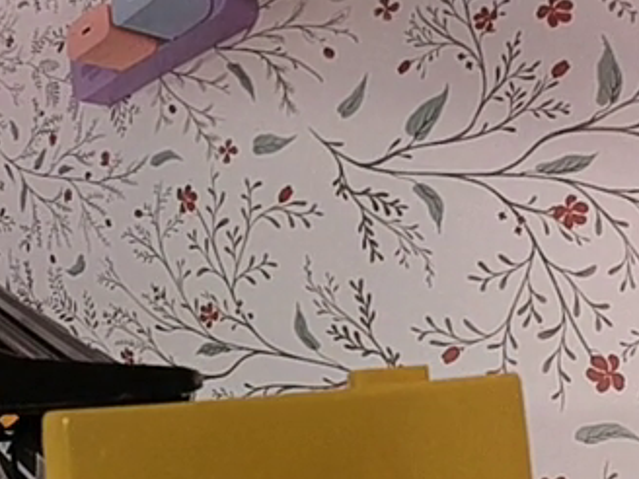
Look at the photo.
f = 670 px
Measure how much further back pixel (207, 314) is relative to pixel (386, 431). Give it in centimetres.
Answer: Approx. 34.9 cm
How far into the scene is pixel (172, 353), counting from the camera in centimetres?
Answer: Approx. 43.9 cm
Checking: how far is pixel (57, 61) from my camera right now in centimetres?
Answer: Approx. 53.1 cm
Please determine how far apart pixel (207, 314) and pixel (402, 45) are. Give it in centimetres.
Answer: Approx. 20.5 cm
